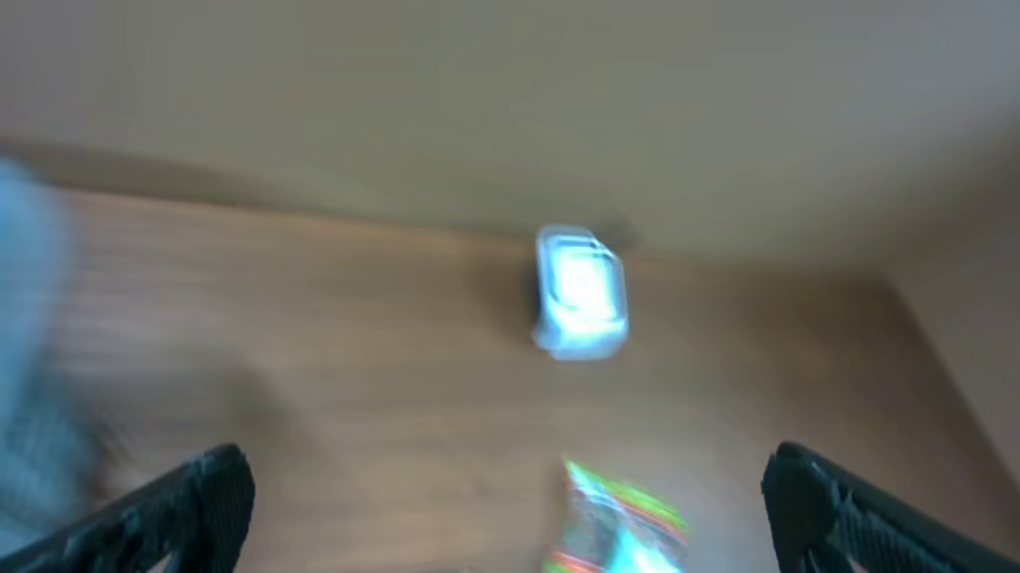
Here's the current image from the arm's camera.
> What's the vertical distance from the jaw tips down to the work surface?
42.8 centimeters
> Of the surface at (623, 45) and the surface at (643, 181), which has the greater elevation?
the surface at (623, 45)
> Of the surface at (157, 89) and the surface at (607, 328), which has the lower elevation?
the surface at (607, 328)
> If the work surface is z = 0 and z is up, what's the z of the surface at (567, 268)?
7.8 centimeters
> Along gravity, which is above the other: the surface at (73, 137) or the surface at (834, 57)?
the surface at (834, 57)
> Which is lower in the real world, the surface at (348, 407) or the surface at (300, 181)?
the surface at (348, 407)
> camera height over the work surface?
52.1 centimeters
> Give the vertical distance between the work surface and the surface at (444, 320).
0.0 centimeters
